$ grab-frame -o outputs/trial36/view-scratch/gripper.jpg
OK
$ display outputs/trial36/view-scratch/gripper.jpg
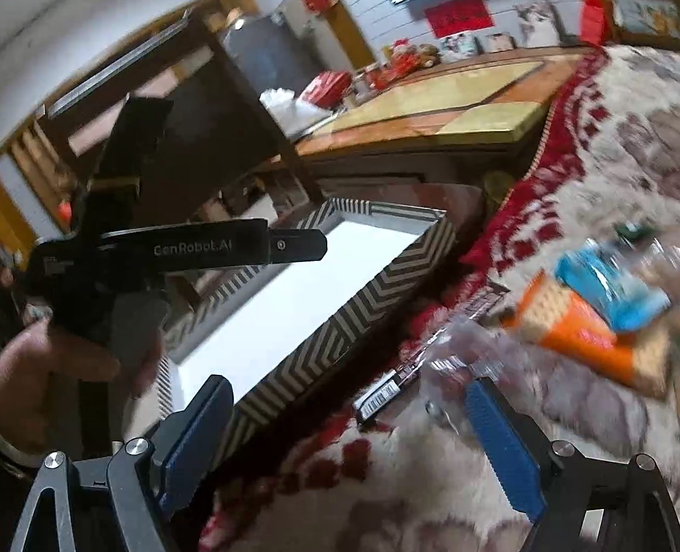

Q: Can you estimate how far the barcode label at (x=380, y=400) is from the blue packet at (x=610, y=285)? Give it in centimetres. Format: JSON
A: {"result_cm": 17.2}
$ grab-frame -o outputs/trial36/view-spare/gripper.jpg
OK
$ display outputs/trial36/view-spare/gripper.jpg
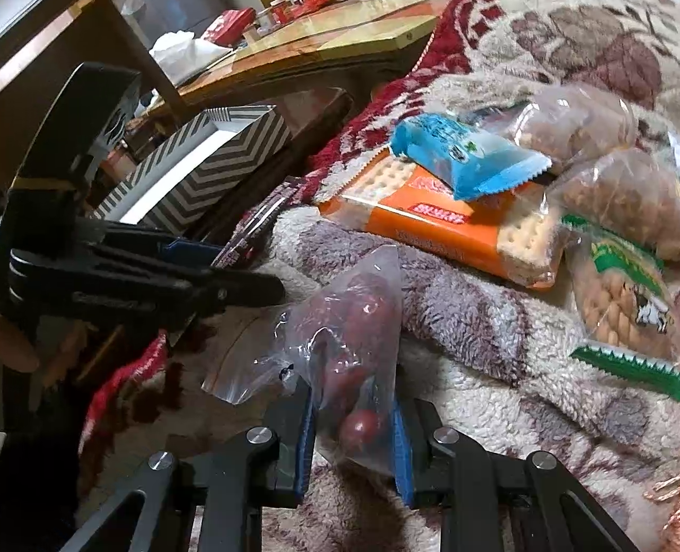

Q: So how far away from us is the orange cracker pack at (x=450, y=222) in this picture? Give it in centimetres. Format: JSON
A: {"result_cm": 13.2}
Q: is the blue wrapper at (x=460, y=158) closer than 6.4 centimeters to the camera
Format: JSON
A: {"result": false}
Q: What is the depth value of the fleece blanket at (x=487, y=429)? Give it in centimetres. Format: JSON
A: {"result_cm": 10.2}
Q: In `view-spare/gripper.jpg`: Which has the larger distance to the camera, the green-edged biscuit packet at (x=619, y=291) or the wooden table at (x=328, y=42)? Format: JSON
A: {"result": "wooden table"}
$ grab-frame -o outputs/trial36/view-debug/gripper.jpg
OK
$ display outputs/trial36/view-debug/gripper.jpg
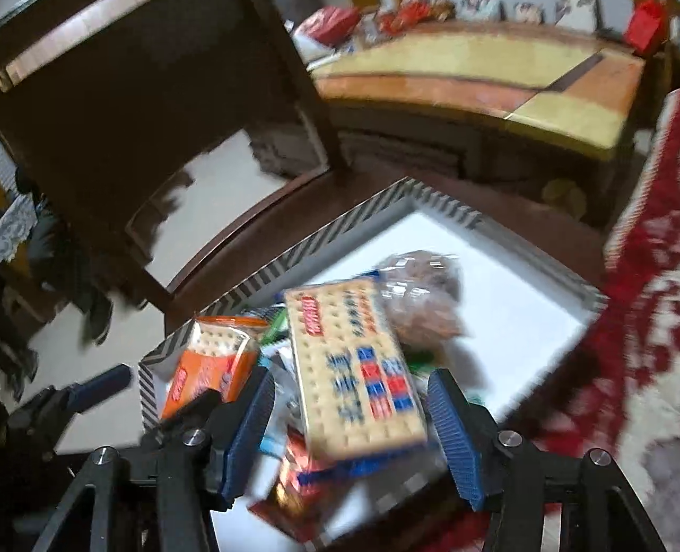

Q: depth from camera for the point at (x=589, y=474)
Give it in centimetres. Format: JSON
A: {"result_cm": 5.1}
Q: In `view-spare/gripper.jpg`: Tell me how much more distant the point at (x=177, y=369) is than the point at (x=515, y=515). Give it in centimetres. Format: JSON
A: {"result_cm": 12.2}
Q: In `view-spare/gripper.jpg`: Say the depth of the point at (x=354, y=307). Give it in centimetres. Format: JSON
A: {"result_cm": 11.3}
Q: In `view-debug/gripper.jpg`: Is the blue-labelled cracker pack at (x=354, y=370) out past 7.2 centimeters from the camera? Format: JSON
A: {"result": true}
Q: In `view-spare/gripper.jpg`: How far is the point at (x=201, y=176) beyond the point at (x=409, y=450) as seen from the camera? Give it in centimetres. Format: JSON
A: {"result_cm": 16.0}
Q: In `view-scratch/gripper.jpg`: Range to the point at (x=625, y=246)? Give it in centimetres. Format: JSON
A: {"result_cm": 16.7}
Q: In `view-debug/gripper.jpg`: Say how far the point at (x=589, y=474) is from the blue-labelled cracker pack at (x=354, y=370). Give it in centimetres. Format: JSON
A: {"result_cm": 12.0}
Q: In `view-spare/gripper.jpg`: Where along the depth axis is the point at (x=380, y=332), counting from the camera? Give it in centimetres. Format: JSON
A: {"result_cm": 10.7}
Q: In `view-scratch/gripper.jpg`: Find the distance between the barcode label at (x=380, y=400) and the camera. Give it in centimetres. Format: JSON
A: {"result_cm": 21.6}
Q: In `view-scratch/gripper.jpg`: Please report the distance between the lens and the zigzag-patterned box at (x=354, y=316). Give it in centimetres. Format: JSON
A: {"result_cm": 25.8}
